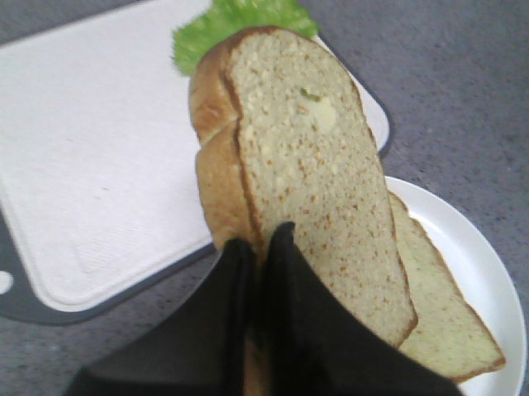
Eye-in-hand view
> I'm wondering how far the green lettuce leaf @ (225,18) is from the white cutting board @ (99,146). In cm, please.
I get 16.4 centimetres.
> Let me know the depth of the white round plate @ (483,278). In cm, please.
Roughly 28.5 centimetres.
